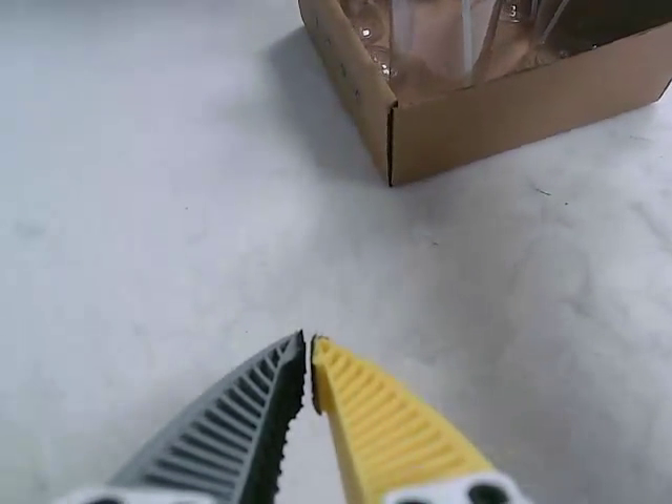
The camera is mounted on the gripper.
### In terms of depth, which comes first from the camera: the spot at pixel (180, 218) or the spot at pixel (503, 287)?
the spot at pixel (503, 287)

### distance from camera to the spot at pixel (632, 364), in cm?
~17.8 cm

### Let me know the depth of the spot at pixel (329, 332). Report lengths in cm.
~19.7 cm

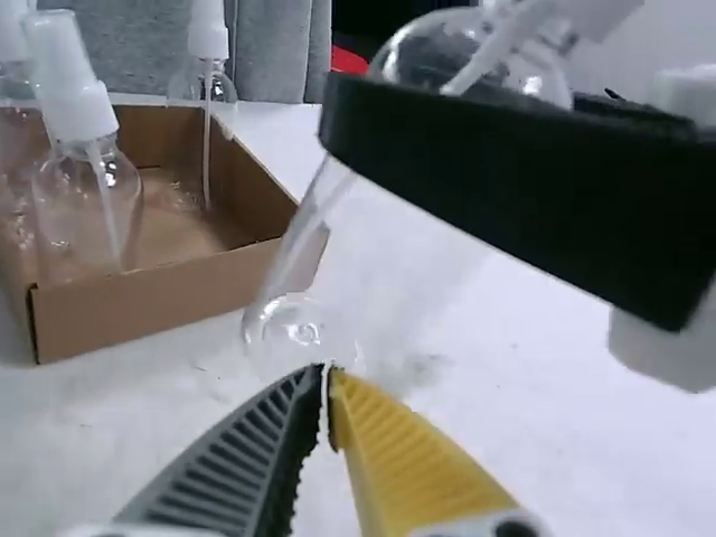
### In terms of depth, which comes first from the camera: the spot at pixel (463, 425) or the spot at pixel (554, 196)?
the spot at pixel (554, 196)

### distance from camera to the spot at pixel (280, 161), in cm?
~46.0 cm

### Let me know the depth of the spot at pixel (600, 444). Report lengths in cm.
~31.5 cm

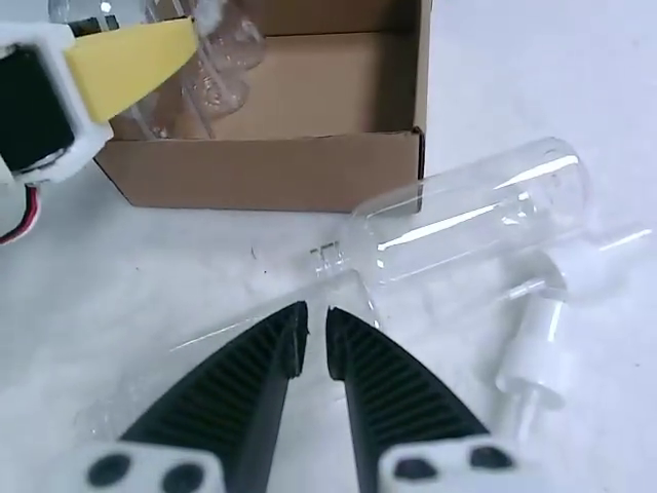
### In terms of depth, which comes first from the camera: the spot at pixel (308, 301) or the spot at pixel (23, 60)?
the spot at pixel (23, 60)

### distance from camera to the spot at pixel (318, 352), in cm?
~19.3 cm

### Let me know the depth of the spot at pixel (9, 466). Report lengths in cm.
~17.8 cm

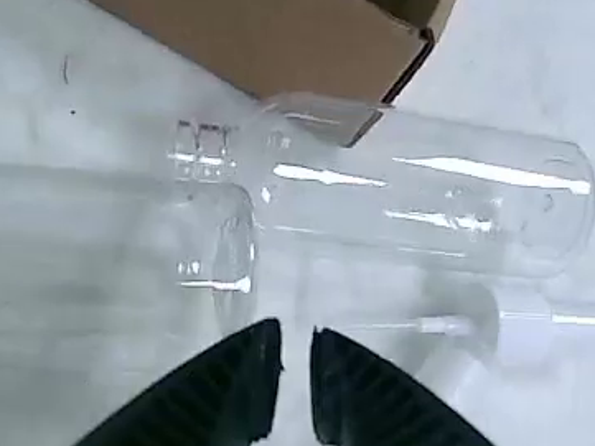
### In terms of depth, which comes first from the camera: the spot at pixel (483, 196) or the spot at pixel (4, 325)?
the spot at pixel (4, 325)

### distance from camera to the spot at pixel (309, 73), in cm?
~20.6 cm

### Let me know the depth of the spot at pixel (335, 272). Report lengths in cm.
~20.9 cm

